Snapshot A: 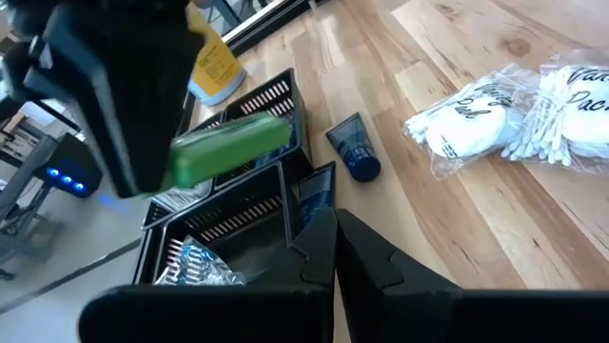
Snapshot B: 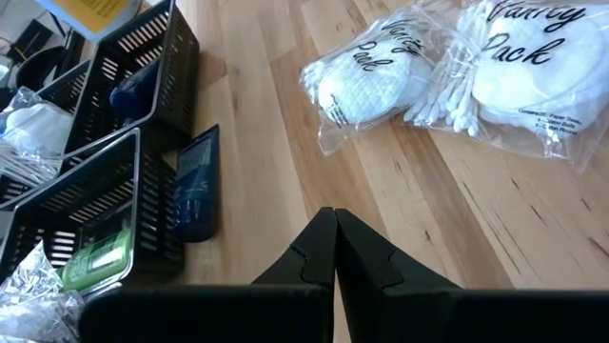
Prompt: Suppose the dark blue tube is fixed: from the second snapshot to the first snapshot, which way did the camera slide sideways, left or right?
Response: Left.

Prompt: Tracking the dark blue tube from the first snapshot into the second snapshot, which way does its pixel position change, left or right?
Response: Left.

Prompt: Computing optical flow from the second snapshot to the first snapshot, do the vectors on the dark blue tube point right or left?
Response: Right.

